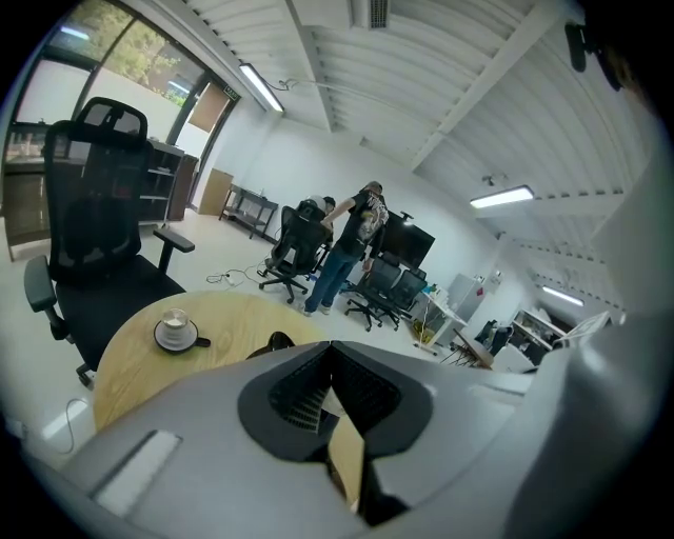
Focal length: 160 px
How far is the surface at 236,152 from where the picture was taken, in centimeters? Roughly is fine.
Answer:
Approximately 265 cm
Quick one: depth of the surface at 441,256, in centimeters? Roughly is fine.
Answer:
Approximately 298 cm
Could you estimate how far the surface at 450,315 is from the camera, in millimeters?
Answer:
Approximately 2097 mm
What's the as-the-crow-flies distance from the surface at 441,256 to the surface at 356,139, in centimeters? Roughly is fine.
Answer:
Approximately 300 cm
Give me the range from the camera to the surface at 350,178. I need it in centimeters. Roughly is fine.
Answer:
Approximately 287 cm
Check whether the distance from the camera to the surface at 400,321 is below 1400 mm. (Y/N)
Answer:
N
